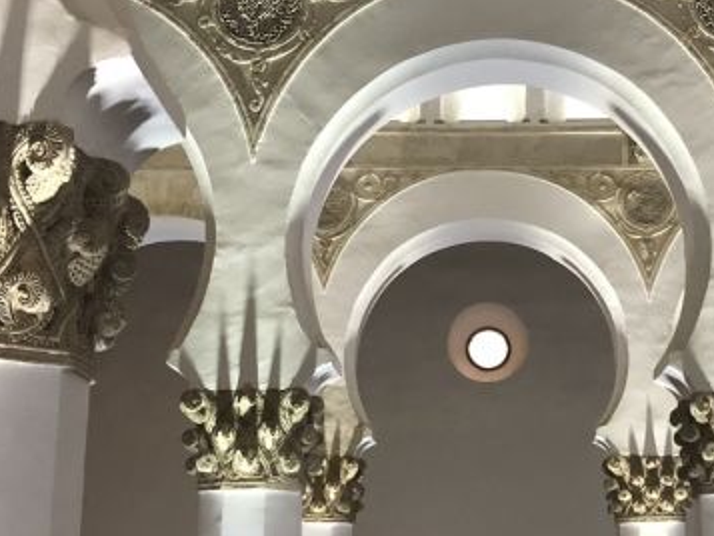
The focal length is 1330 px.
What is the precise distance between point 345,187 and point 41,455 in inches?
235

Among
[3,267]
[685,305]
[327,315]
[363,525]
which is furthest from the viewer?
[363,525]

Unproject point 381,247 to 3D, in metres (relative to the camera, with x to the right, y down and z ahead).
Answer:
(0.16, -0.13, 8.49)

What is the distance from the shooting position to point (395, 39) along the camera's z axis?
19.5 ft

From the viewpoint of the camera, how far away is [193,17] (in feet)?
19.8

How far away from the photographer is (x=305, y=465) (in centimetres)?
588

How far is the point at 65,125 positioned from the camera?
8.96ft

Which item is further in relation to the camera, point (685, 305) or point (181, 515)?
point (181, 515)

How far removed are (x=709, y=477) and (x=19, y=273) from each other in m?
3.68

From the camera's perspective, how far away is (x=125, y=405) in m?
12.6

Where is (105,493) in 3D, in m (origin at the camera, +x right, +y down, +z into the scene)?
(-2.31, 2.08, 12.42)

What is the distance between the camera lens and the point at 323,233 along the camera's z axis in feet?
27.6

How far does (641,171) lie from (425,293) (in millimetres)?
4197

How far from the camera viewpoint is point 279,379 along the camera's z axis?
5.74 m

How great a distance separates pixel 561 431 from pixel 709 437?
268 inches

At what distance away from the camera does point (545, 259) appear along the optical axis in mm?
12487

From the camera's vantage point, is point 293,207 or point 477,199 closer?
point 293,207

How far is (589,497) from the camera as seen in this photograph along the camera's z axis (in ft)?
39.5

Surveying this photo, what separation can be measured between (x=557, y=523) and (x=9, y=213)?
993cm

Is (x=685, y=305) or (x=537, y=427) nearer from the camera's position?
(x=685, y=305)

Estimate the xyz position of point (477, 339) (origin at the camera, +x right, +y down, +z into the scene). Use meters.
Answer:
(1.14, 0.67, 12.53)

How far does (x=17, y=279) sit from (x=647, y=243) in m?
6.43

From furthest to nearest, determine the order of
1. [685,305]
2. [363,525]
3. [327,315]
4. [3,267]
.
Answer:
[363,525] → [327,315] → [685,305] → [3,267]
